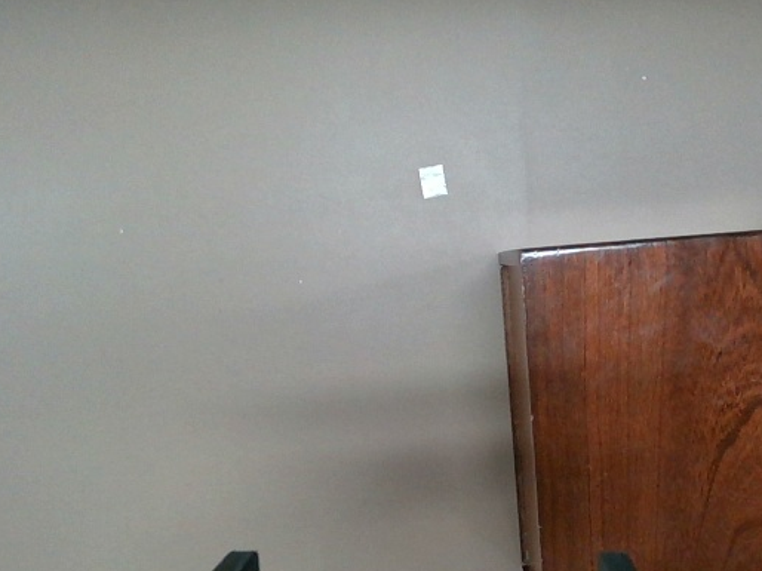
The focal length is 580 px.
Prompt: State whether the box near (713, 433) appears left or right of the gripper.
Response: Right, that's it.

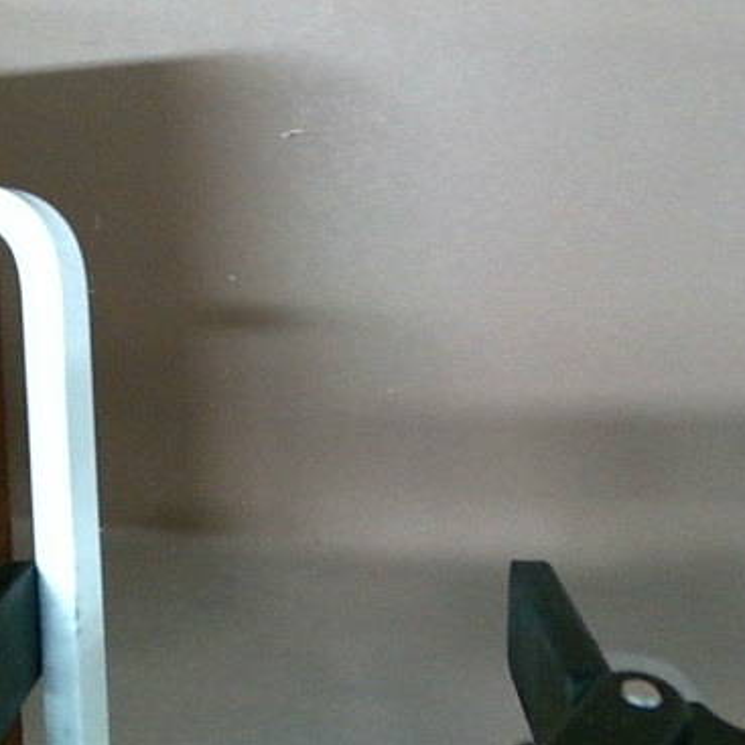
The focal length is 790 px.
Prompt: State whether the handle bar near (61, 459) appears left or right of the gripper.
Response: Left, that's it.

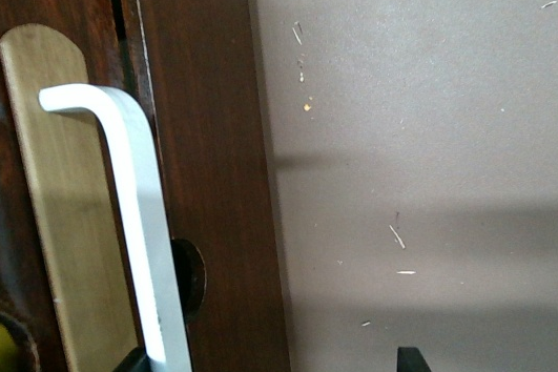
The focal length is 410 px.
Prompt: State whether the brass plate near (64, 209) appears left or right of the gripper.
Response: Left, that's it.

